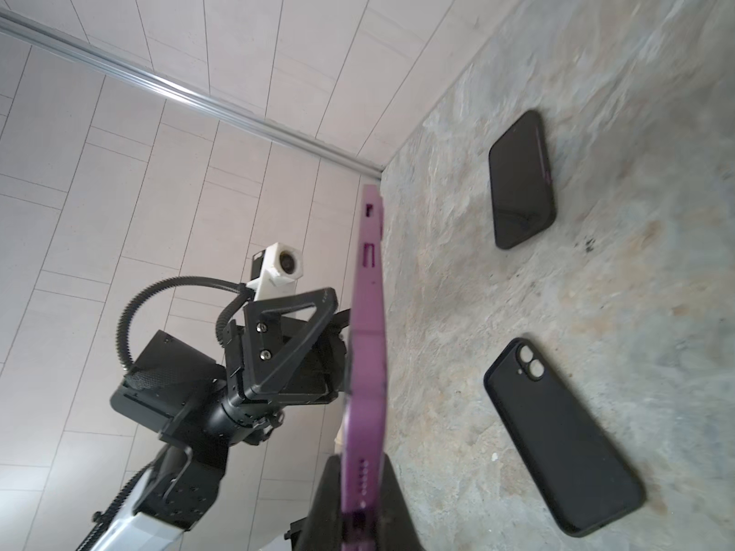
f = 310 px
**Find the distance between the dark phone located at 521,182 and the camera. Answer in cm. Round it. Don't use digits.**
Thirty-eight centimetres.

**Find the depth of point 494,446. Answer in cm. Round it. Don't use digits.**
Thirty-three centimetres.

**Work out how far the empty black case located at 559,439 is from the camera's viewpoint. Answer in cm. Round it. Don't use digits.**
Twenty-seven centimetres.

**Depth difference? point 409,347 vs. point 611,68. Answer in cm. Round it. Don't use digits.**
Twenty centimetres.

